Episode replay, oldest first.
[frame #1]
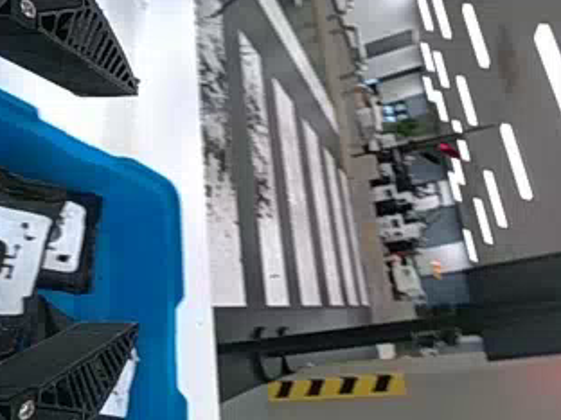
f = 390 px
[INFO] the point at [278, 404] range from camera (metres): 2.17
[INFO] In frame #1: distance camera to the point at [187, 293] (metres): 0.51
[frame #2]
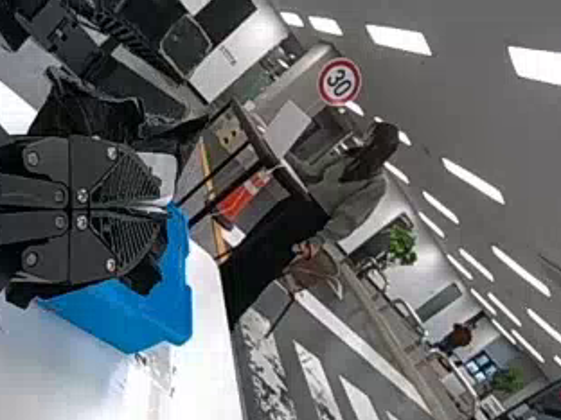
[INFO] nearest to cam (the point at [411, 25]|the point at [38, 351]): point at [38, 351]
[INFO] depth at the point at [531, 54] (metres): 2.56
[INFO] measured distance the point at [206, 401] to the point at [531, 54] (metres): 2.99
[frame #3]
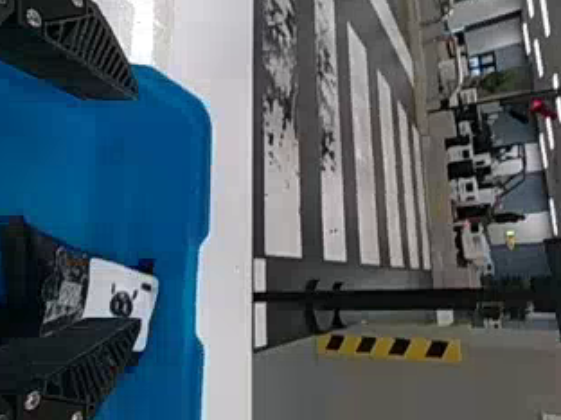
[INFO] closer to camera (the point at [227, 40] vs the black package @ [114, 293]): black package @ [114, 293]
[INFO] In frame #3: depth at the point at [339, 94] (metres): 3.09
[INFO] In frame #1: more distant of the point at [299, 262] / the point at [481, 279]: point at [299, 262]
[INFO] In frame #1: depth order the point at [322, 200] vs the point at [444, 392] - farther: point at [322, 200]
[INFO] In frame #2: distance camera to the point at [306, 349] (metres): 3.31
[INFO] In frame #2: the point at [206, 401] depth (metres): 0.53
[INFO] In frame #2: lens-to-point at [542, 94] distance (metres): 2.82
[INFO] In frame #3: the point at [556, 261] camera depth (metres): 1.23
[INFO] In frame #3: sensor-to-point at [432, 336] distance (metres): 2.08
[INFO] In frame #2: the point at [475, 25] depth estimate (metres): 2.93
